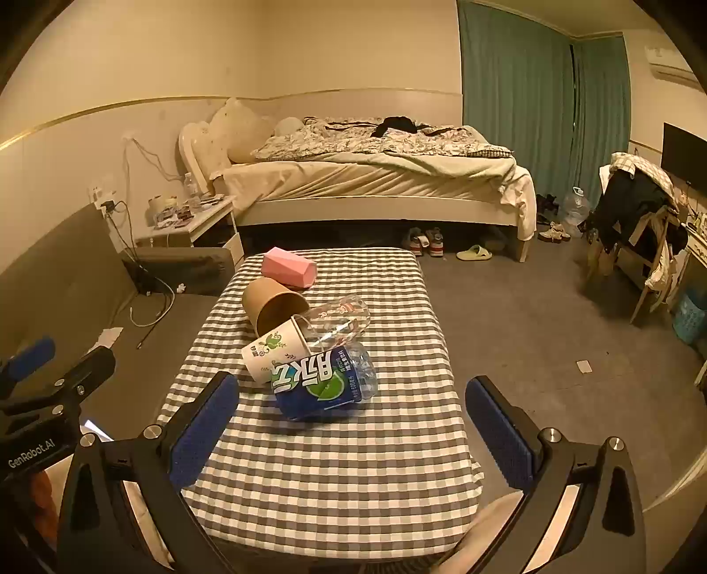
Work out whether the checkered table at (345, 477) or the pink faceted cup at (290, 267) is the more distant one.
the pink faceted cup
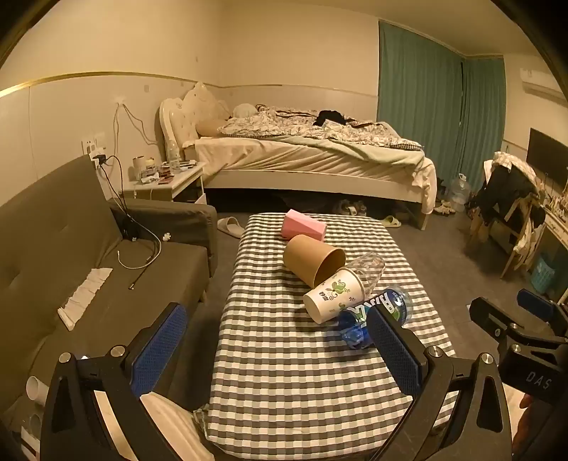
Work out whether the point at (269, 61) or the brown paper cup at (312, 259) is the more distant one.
the point at (269, 61)
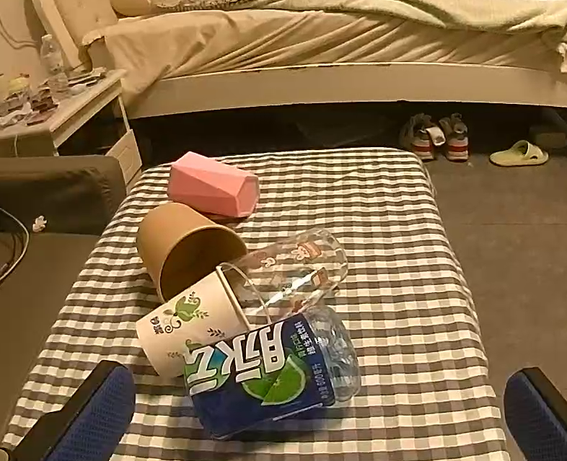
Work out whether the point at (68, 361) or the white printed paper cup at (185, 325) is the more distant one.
the point at (68, 361)
